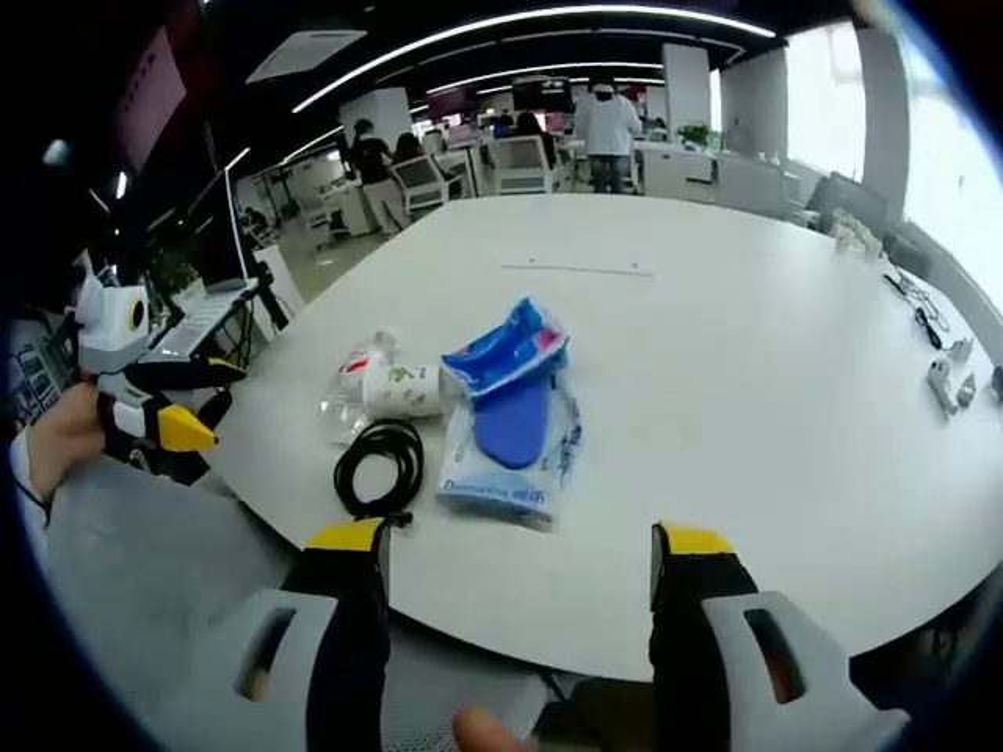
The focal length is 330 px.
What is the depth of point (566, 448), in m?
0.305
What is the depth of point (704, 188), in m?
2.954
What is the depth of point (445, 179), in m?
2.517
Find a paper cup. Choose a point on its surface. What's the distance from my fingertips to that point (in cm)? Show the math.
Where the fingertips would meet: pixel (542, 516), depth ≈ 12.8 cm
Paper cup: pixel (395, 390), depth ≈ 32.7 cm
Forward = object depth − fingertip depth = 32.7 − 12.8 = 19.9 cm
Right of the fingertips ≈ -13.4 cm
Down from the fingertips ≈ -4.6 cm
Distance = √(forward² + right² + down²) = √(19.9² + (-13.4)² + (-4.6)²) = 24.4 cm
